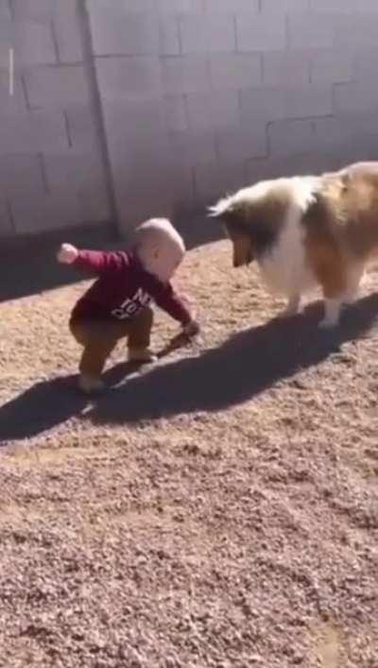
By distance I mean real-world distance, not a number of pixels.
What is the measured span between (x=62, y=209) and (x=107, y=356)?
214cm

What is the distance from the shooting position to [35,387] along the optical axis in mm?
3822

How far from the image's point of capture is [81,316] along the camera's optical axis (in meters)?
3.69

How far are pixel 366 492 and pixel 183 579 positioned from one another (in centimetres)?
67

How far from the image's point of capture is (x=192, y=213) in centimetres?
609

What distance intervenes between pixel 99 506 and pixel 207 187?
11.7 feet

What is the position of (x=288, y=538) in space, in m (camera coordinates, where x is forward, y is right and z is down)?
(2.74, 0.28, 0.58)

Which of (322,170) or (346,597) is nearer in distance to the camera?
(346,597)

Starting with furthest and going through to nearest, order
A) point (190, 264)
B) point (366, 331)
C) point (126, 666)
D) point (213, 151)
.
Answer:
point (213, 151) → point (190, 264) → point (366, 331) → point (126, 666)

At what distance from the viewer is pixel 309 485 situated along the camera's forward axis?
2.99m

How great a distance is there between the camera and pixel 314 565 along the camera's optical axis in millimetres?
2623

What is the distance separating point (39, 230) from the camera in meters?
5.64

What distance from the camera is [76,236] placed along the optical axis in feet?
18.8

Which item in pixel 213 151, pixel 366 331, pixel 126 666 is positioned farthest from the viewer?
pixel 213 151

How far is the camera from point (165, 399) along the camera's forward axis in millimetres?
3639

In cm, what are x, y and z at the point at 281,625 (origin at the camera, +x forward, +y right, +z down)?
(242, 23, 73)

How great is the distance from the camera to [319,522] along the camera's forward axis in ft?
9.20

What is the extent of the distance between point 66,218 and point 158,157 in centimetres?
68

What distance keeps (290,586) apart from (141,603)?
0.40 m

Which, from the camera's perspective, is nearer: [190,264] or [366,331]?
[366,331]

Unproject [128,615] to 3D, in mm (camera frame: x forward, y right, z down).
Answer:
(2473, -157, 726)

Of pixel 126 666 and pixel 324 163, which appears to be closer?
pixel 126 666

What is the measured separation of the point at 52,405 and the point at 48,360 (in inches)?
17.1
